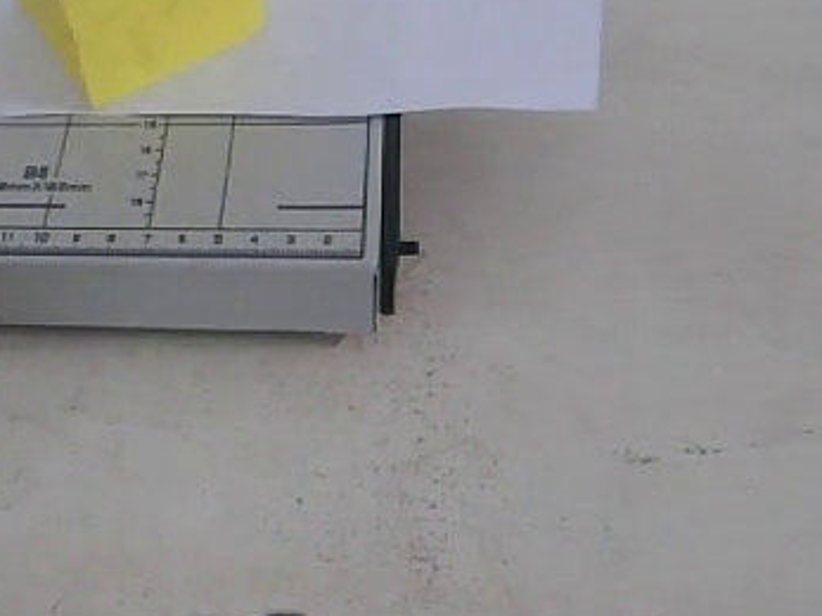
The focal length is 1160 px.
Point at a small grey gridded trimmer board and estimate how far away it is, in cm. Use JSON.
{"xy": [214, 223], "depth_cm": 32.5}
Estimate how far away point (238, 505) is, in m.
0.319
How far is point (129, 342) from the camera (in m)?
0.353
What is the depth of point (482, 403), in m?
0.328
